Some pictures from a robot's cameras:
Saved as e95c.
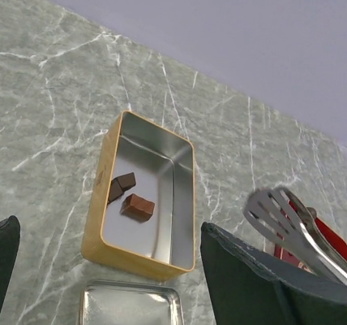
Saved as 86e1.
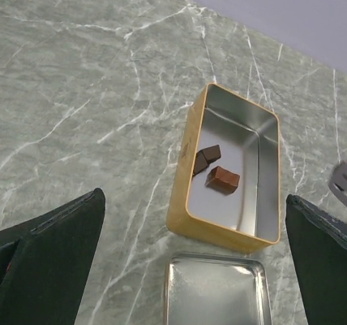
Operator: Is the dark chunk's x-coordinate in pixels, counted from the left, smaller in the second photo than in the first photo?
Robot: No
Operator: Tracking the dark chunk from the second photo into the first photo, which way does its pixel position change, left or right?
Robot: Left
